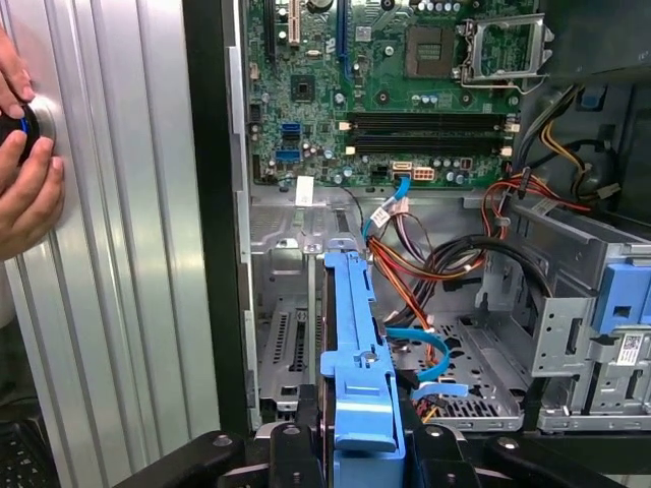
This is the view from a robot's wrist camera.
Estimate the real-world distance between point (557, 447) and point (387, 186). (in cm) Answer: 25.3 cm
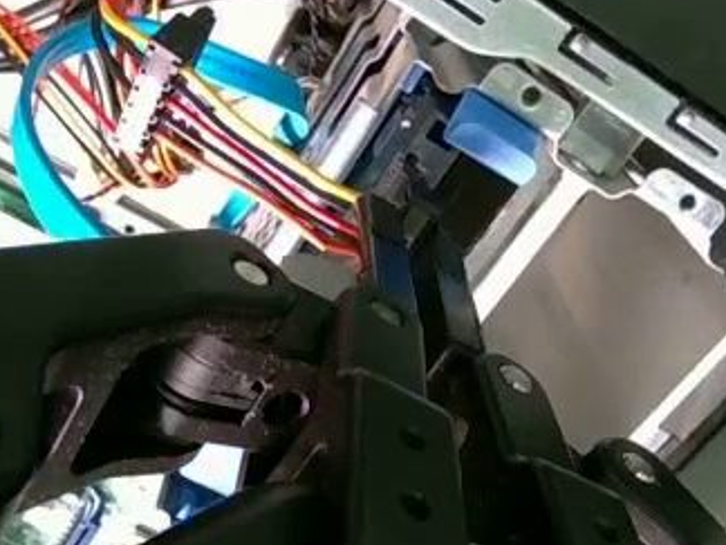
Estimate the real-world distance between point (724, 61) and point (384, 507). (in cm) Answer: 9.8 cm
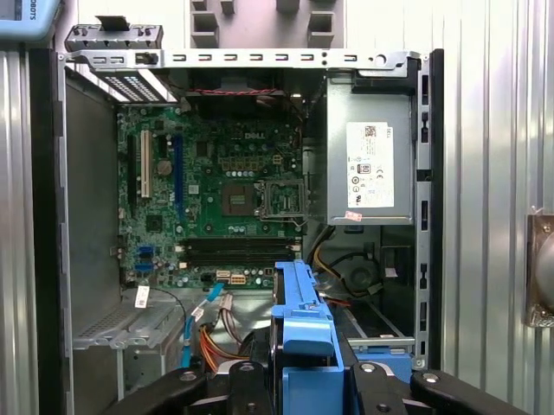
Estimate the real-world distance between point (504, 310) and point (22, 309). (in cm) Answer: 67.7 cm
